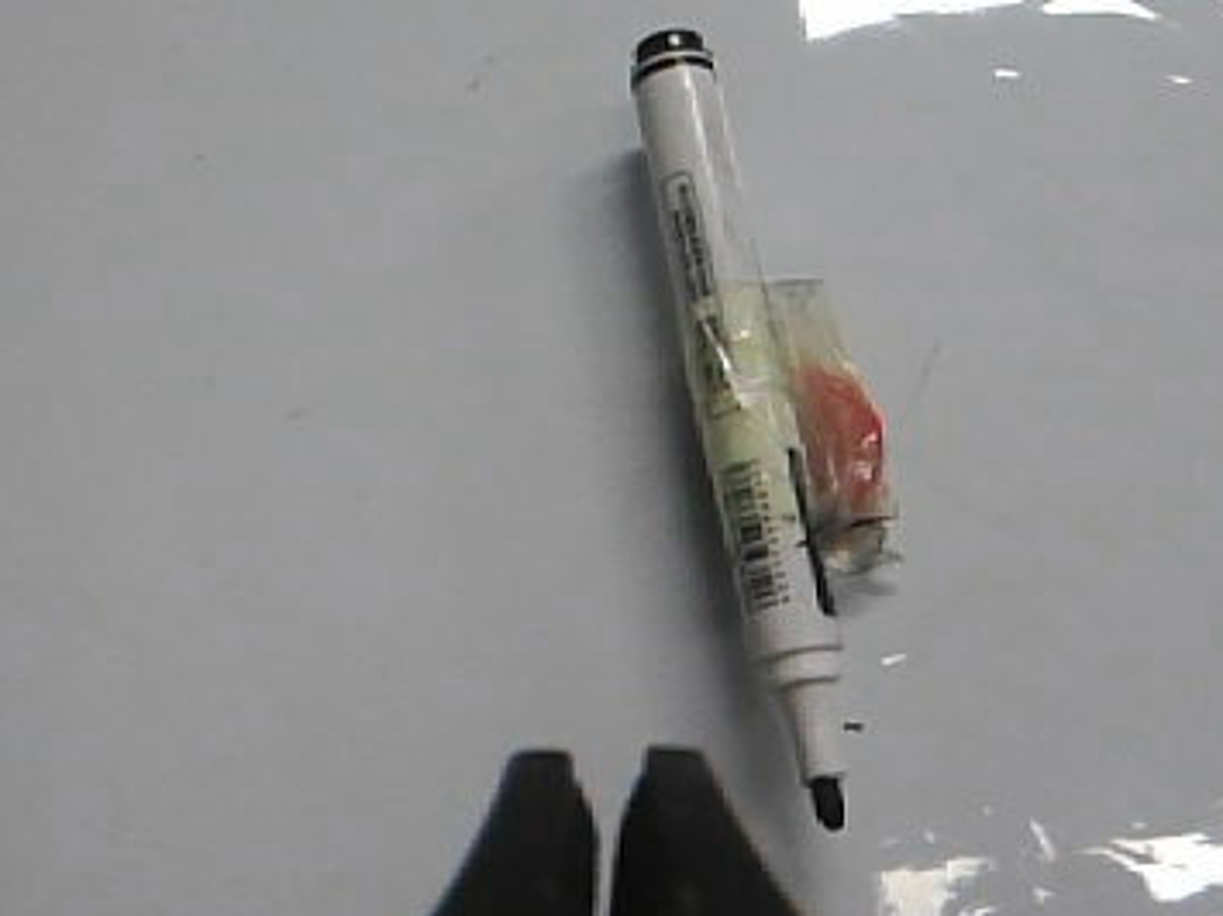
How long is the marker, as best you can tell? close to 134 mm
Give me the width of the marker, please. 16 mm, roughly.
